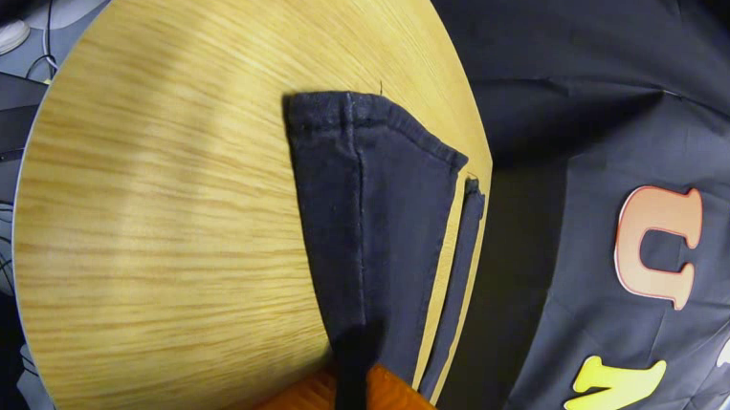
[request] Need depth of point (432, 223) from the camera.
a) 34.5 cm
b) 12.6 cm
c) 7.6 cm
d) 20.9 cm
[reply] d
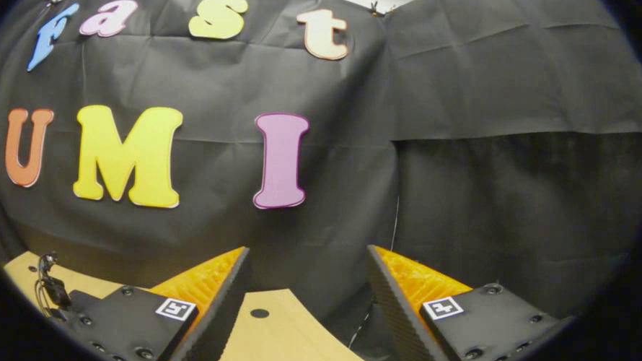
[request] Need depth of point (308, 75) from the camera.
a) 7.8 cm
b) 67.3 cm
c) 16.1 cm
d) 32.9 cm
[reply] b
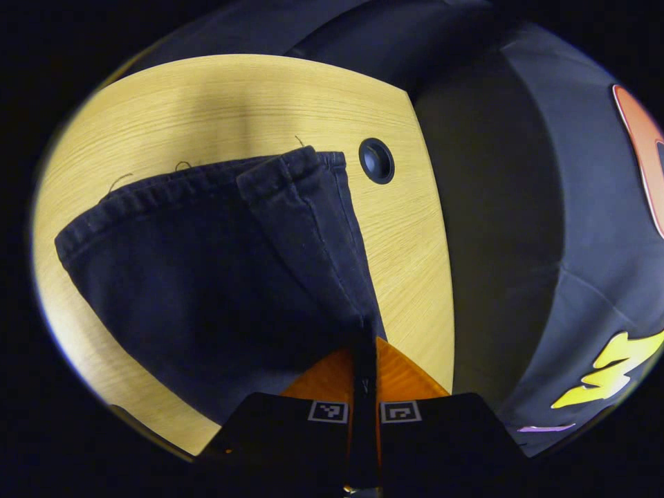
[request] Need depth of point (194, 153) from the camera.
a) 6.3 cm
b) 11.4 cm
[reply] b
